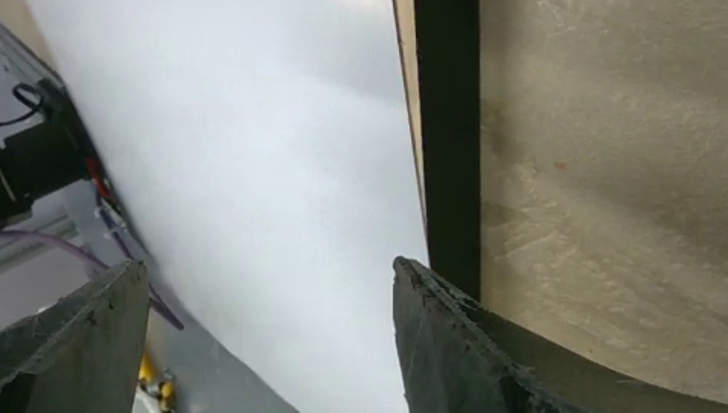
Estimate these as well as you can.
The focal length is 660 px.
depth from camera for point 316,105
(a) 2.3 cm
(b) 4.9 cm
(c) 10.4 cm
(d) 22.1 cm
(d)
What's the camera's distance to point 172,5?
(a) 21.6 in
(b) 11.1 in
(b)
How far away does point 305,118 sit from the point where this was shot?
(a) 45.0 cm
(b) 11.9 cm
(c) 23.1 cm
(c)
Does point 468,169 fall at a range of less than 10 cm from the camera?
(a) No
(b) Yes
(a)
